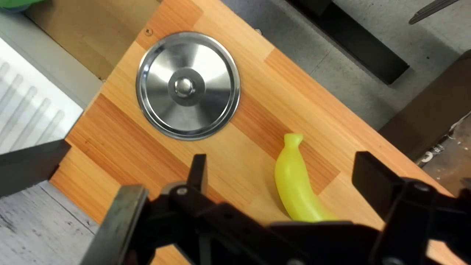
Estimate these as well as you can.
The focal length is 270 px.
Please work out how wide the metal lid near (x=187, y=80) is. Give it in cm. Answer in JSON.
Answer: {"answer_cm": 9.9}
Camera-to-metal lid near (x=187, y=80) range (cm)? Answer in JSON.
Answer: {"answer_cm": 25.3}
